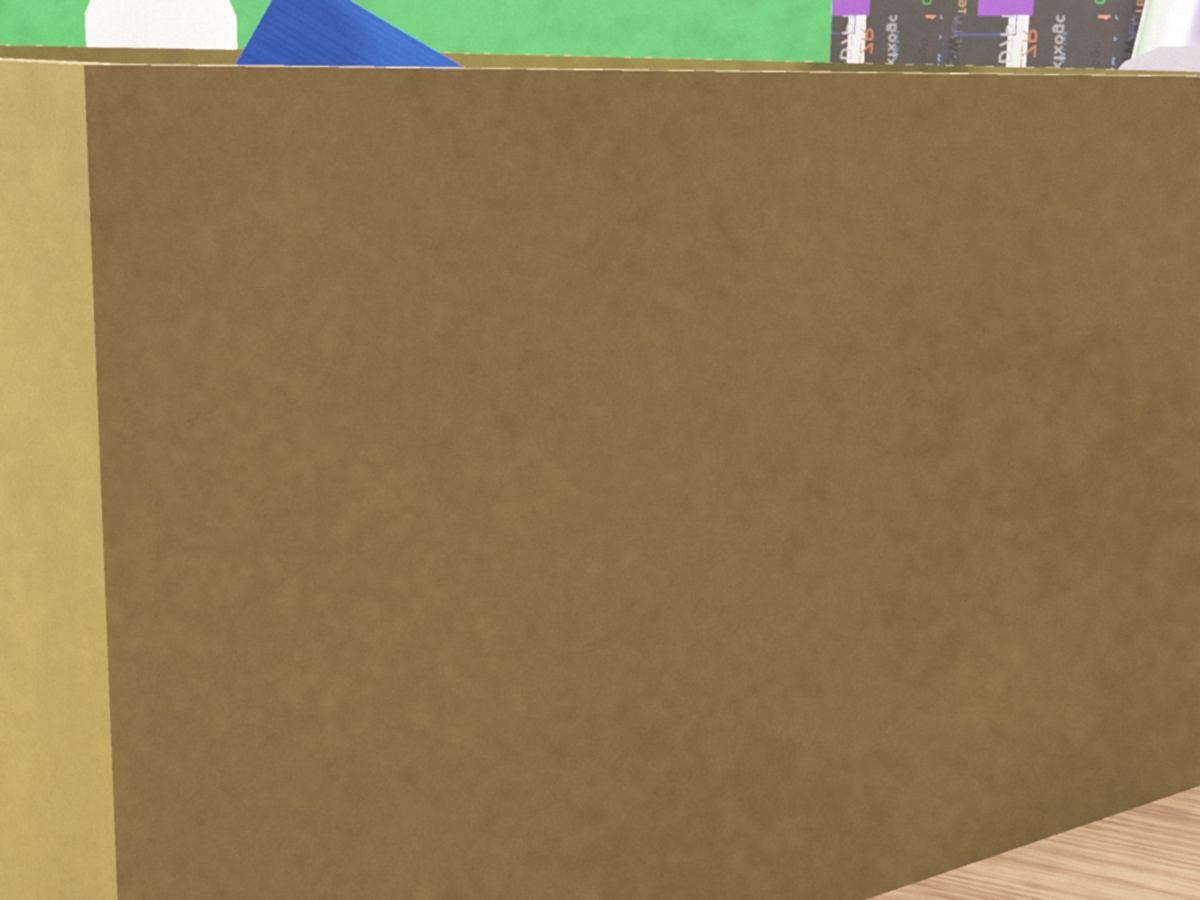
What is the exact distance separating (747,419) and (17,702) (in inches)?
5.47

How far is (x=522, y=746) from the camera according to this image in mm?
327

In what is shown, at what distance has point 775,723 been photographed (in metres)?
0.363

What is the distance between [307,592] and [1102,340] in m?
0.192

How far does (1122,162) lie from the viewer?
39.2cm

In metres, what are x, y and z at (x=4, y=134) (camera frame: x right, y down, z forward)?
(-0.093, -0.049, 0.290)

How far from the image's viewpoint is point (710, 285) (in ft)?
1.091

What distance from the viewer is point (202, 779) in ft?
0.954

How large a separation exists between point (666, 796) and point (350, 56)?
25.2 cm

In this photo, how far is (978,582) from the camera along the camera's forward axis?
39.0 centimetres

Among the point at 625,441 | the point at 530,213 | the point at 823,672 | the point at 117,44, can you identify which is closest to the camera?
the point at 530,213

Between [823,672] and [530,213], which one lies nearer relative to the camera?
[530,213]

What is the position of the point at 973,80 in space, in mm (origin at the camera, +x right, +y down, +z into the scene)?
(73, -72, 362)

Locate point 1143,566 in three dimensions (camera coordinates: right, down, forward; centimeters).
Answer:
(12.4, 2.7, 42.2)

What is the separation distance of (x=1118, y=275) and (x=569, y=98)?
0.491 ft

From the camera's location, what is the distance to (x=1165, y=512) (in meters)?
0.423

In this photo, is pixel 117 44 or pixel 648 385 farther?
pixel 117 44

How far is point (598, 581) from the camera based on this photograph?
1.083 feet

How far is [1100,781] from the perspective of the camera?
1.404ft

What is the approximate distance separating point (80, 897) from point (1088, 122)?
24.8cm

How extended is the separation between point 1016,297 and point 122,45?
66.0 cm

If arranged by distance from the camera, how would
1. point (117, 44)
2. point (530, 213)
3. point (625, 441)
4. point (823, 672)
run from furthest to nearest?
point (117, 44)
point (823, 672)
point (625, 441)
point (530, 213)

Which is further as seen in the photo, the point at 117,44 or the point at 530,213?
the point at 117,44
